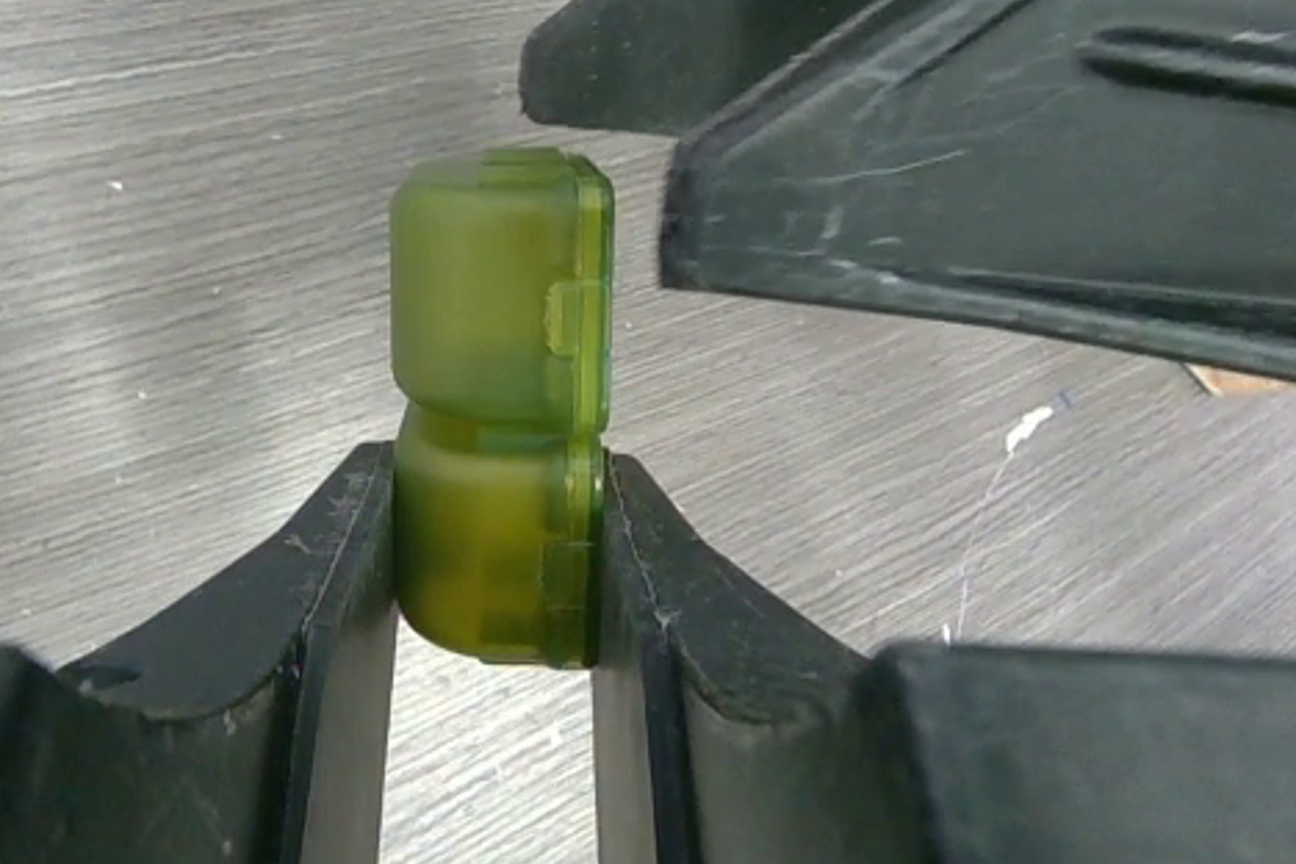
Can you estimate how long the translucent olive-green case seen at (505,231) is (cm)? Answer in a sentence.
The span of the translucent olive-green case seen at (505,231) along its longest direction is 5.9 cm.
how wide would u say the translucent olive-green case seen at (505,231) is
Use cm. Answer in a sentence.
For the translucent olive-green case seen at (505,231), the width is 2.2 cm.
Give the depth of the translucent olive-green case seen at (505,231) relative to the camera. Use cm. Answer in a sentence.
The z-distance from the camera to the translucent olive-green case seen at (505,231) is 11.2 cm.
